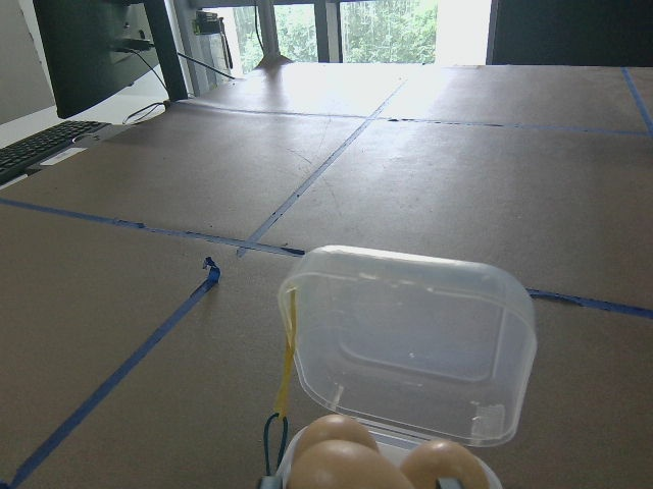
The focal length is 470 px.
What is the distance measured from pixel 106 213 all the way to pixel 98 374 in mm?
275

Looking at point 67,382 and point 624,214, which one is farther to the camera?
point 624,214

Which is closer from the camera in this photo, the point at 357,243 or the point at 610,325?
the point at 610,325

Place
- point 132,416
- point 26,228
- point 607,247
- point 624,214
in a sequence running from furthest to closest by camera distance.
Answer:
point 26,228 → point 624,214 → point 607,247 → point 132,416

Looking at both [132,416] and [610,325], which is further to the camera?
[610,325]

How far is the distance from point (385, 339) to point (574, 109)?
0.69 metres

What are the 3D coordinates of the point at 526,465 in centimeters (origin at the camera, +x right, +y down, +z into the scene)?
(10.8, 11.8, 25.6)

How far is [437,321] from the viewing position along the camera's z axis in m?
0.20

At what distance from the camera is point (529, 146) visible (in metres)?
0.64

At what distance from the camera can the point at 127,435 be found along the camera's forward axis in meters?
0.29

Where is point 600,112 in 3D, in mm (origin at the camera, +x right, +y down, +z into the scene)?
(422, -208, 730)

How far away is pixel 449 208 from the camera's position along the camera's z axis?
50.7cm

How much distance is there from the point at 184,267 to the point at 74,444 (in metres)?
0.19

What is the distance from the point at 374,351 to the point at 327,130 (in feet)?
1.87

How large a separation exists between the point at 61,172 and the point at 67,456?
20.61 inches

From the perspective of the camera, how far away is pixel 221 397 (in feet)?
1.02

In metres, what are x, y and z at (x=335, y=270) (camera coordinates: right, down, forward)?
(0.003, 0.009, 0.194)

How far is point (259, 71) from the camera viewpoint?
116.7cm

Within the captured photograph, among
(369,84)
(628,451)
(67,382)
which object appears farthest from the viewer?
(369,84)

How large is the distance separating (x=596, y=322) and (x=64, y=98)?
81.7 centimetres

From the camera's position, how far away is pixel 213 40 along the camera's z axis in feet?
3.93

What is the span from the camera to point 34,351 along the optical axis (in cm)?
36.3

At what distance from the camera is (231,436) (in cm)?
28.6
